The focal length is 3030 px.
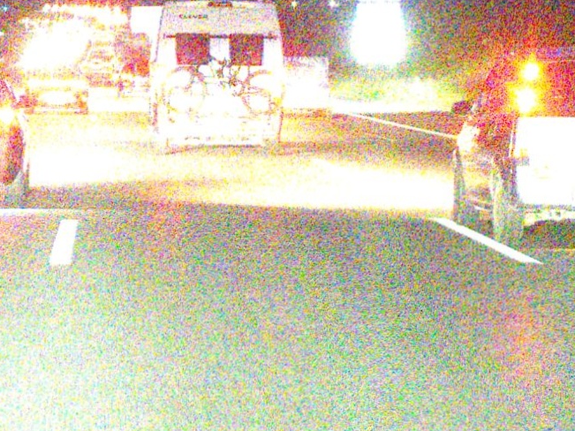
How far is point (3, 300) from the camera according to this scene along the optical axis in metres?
18.7

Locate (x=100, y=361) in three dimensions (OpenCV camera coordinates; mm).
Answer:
(-929, 725, 15066)

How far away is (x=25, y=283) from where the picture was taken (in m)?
19.8

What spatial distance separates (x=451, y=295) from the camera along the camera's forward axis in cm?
1950

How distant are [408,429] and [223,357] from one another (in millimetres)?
3059

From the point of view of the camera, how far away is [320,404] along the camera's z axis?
528 inches

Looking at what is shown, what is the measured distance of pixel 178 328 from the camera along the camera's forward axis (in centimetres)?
1697

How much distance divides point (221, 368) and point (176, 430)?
8.04 feet

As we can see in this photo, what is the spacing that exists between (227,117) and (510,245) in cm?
2067

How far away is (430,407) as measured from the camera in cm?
1336

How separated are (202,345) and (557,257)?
301 inches

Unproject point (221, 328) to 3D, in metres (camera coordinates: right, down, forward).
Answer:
(-0.37, 0.63, 16.99)

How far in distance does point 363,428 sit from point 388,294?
22.8ft

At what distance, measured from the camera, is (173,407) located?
1323cm

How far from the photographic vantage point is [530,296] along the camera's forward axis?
1943cm

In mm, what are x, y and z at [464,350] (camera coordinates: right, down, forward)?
(914, 696, 15862)

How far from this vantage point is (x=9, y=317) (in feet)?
57.1
